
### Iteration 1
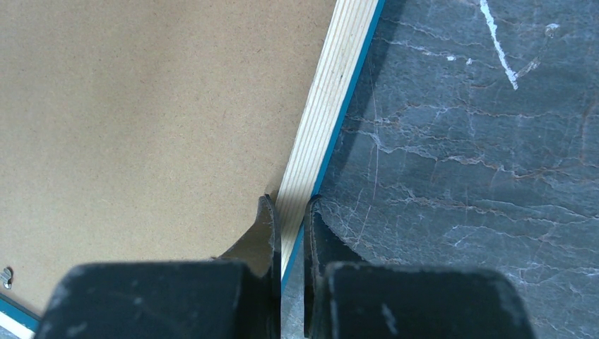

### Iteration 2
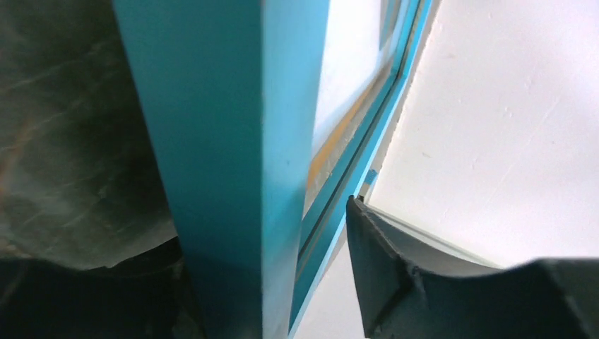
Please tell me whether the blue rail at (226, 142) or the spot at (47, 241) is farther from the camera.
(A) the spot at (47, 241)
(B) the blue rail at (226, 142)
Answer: A
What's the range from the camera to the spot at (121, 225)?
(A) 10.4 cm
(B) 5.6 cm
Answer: A
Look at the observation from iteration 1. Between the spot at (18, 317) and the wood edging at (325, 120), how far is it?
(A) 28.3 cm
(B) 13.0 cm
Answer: A
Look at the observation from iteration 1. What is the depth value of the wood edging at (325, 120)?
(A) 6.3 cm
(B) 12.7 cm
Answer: B
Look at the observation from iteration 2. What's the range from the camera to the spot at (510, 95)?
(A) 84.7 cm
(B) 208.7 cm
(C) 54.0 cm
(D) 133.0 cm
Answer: C
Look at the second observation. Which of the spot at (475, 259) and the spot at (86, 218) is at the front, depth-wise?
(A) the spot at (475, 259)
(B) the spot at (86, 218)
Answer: B
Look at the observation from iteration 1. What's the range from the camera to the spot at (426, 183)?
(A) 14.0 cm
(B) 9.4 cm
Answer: A
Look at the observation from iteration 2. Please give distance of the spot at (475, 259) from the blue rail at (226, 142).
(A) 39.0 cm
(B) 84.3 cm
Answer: B
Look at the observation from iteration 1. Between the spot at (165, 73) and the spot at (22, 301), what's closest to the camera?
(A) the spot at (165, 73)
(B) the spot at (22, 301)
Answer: A
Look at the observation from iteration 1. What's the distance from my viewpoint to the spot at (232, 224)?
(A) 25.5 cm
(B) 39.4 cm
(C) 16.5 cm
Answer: C
